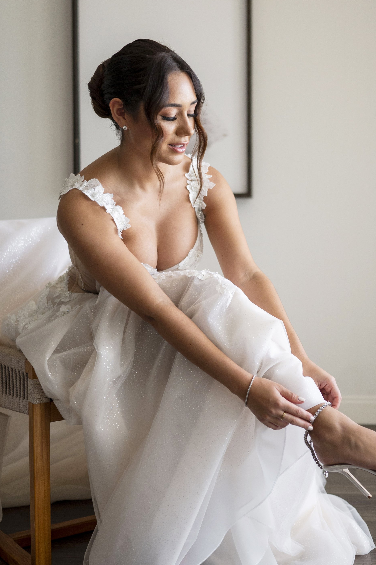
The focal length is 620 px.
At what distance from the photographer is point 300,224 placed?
2.47 meters

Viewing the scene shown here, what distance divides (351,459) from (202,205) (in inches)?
28.7

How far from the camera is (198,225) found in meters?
1.60

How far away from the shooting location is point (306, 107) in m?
2.42

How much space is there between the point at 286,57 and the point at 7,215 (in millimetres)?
1264

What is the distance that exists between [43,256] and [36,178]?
0.83 meters

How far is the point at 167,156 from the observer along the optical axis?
1403mm

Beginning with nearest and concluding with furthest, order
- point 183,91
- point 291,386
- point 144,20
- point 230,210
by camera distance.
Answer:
point 291,386 < point 183,91 < point 230,210 < point 144,20

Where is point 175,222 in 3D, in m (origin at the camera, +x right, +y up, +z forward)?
(-0.03, 0.15, 1.53)

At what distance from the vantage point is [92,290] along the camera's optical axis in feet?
4.82

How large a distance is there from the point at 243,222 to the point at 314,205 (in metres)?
0.29

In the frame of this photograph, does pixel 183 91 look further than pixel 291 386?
Yes

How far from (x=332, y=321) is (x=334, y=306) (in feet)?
0.19

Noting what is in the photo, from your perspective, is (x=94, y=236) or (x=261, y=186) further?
(x=261, y=186)

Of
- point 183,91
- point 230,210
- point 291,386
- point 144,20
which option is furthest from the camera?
point 144,20

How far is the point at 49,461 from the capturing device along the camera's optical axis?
4.37 feet

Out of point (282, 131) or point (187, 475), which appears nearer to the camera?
point (187, 475)

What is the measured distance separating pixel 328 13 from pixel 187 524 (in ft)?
6.59

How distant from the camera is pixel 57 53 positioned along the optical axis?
7.90ft

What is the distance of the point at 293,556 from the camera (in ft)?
4.48

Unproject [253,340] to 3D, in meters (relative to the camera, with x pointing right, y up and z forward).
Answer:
(0.12, -0.11, 1.17)

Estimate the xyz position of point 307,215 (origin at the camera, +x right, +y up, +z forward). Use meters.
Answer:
(0.48, 0.27, 2.47)

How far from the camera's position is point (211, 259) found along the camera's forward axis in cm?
250
